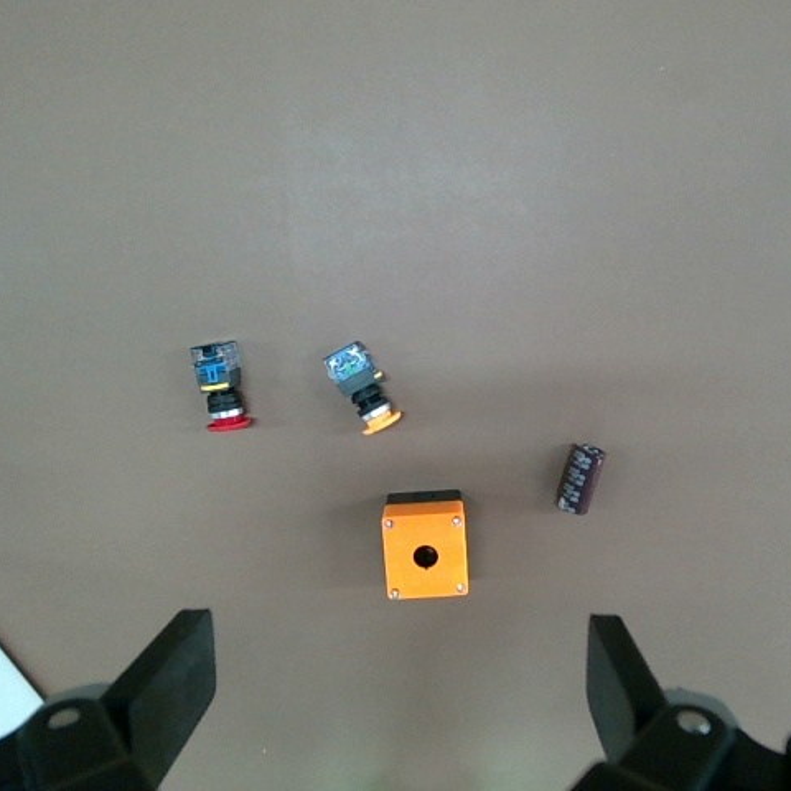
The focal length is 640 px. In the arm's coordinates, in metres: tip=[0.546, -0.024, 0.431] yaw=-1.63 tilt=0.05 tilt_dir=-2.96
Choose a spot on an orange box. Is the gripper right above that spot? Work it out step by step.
Orange box: at (425, 546)
Going straight down, the gripper lands at: (427, 387)
Error right in the image ≈ -0.004 m
Error up in the image ≈ -0.137 m
Image right, in the arm's axes = (cos(yaw), sin(yaw)) = (cos(-1.63), sin(-1.63)) = (-0.059, -0.998)
Image up, in the arm's axes = (-sin(yaw), cos(yaw)) = (0.998, -0.059)
Move = error right × image right + error up × image up = -0.004 × (-0.059, -0.998) + (-0.137) × (0.998, -0.059) = (-0.136, 0.012) m
New position = tip + move = (0.546, -0.024) + (-0.136, 0.012) = (0.410, -0.012) m
Distance to move = √((-0.136)² + 0.012²) = 0.137 m
Lined up (within 0.02 m)? 0.137 ≥ 0.02, so no
